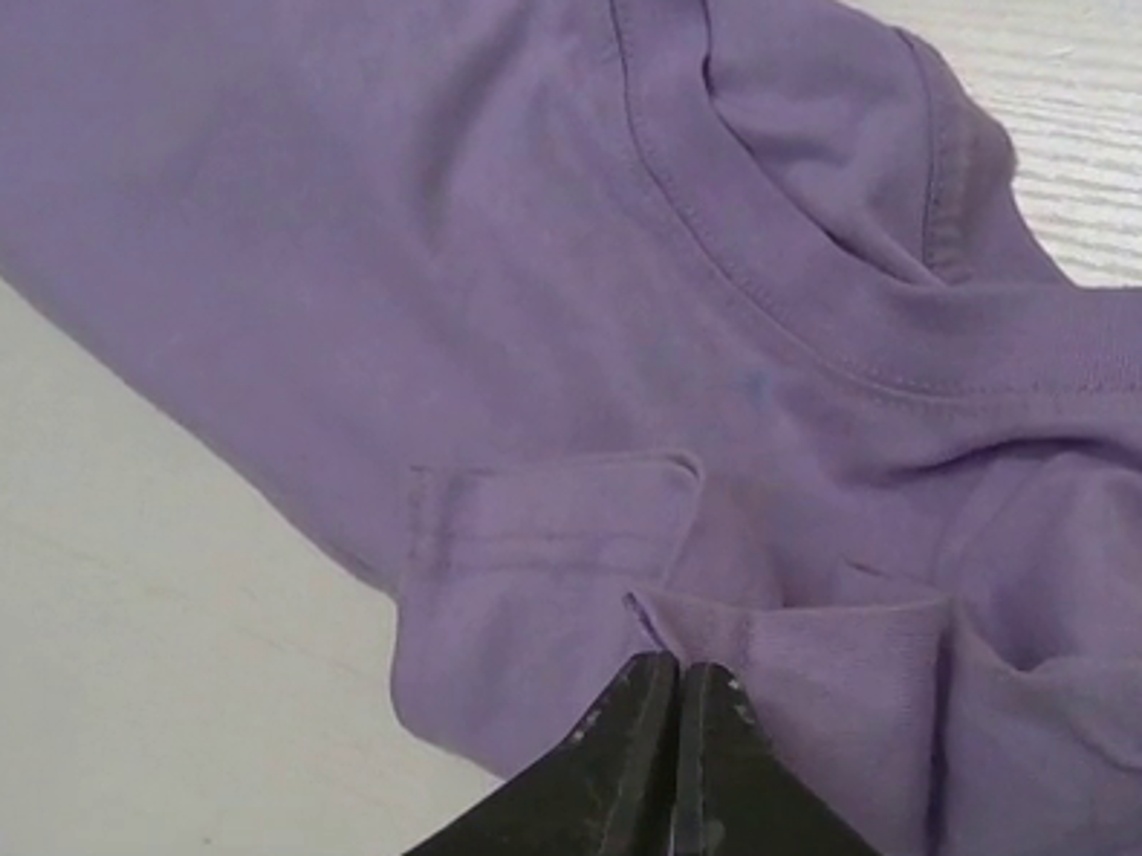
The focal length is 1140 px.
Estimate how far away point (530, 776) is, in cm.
10.4
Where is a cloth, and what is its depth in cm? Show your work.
Position in the image: (599, 276)
Opposite edges: (362, 575), (856, 12)
Size in the image = sqrt((856 - 362)^2 + (575 - 12)^2) = 749 px
True size: about 16.2 cm
Distance from the camera = focal length * true size / size in the image = 1140 * 16.2 / 749 = 24.7 cm
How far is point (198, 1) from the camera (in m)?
0.279
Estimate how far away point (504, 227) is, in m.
0.245
